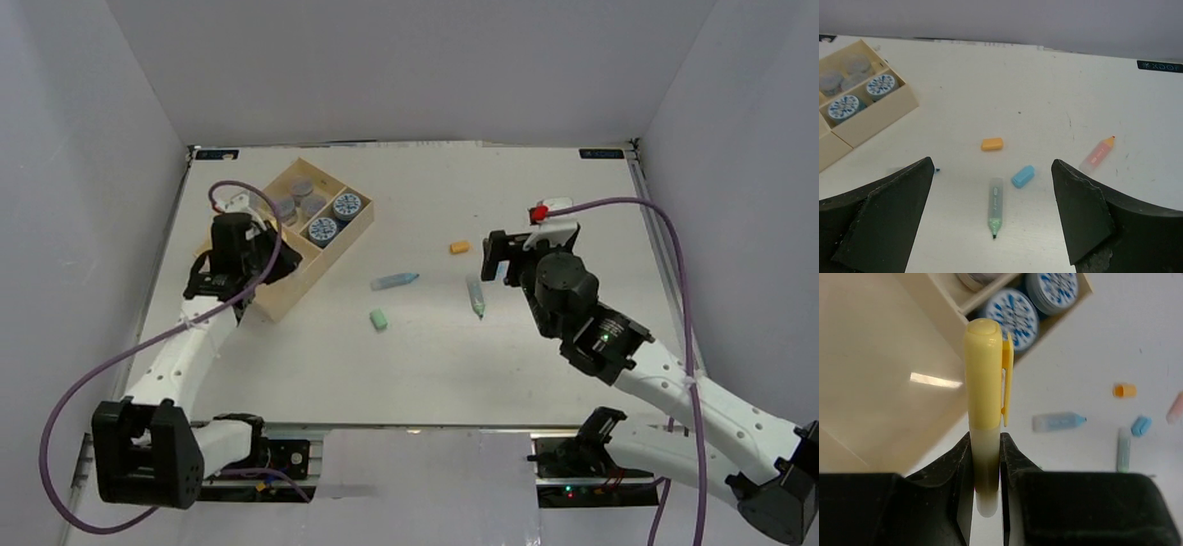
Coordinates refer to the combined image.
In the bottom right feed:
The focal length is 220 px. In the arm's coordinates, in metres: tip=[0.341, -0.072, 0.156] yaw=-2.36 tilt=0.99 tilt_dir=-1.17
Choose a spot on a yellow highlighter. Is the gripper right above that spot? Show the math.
Yellow highlighter: pixel (985, 375)
Where the gripper would land: (953, 429)
Offset right in the image ≈ -0.033 m (as if seen from straight overhead; perspective puts the point's pixel right of the landing spot)
Offset up in the image ≈ 0.030 m
Image right, in the arm's axes = (cos(yaw), sin(yaw)) = (cos(-2.36), sin(-2.36)) = (-0.710, -0.704)
Image up, in the arm's axes = (-sin(yaw), cos(yaw)) = (0.704, -0.710)
Move = offset right · image right + offset up · image up = -0.033 · (-0.710, -0.704) + 0.030 · (0.704, -0.710) = (0.045, 0.002) m
New position = tip + move = (0.341, -0.072) + (0.045, 0.002) = (0.386, -0.070) m
Length of the move = √(0.045² + 0.002²) = 0.045 m
Lined up (within 0.02 m)? 0.045 ≥ 0.02, so no
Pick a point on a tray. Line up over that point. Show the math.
Tray: pixel (876, 375)
Where the gripper would land: (953, 429)
Offset right in the image ≈ -0.067 m
Offset up in the image ≈ 0.055 m
Image right, in the arm's axes = (cos(yaw), sin(yaw)) = (cos(-2.36), sin(-2.36)) = (-0.710, -0.704)
Image up, in the arm's axes = (-sin(yaw), cos(yaw)) = (0.704, -0.710)
Move = offset right · image right + offset up · image up = -0.067 · (-0.710, -0.704) + 0.055 · (0.704, -0.710) = (0.086, 0.008) m
New position = tip + move = (0.341, -0.072) + (0.086, 0.008) = (0.427, -0.064) m
Length of the move = √(0.086² + 0.008²) = 0.086 m
Lined up before the move (within 0.02 m)? 0.086 ≥ 0.02, so no
